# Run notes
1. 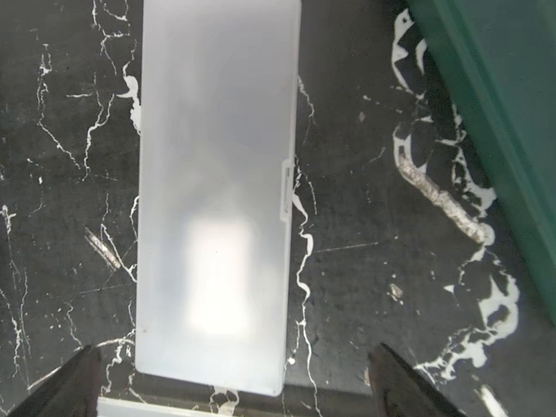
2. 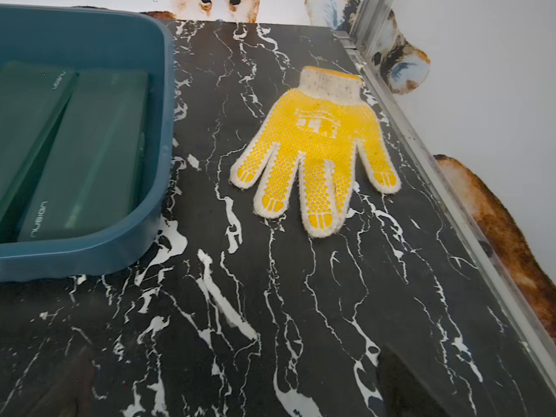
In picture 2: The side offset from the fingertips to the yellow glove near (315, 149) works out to 3.1 inches right.
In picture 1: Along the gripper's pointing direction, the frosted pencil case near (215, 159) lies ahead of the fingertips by 3.3 inches.
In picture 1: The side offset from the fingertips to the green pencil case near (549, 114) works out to 4.7 inches right.
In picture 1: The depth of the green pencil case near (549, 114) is 4.3 inches.
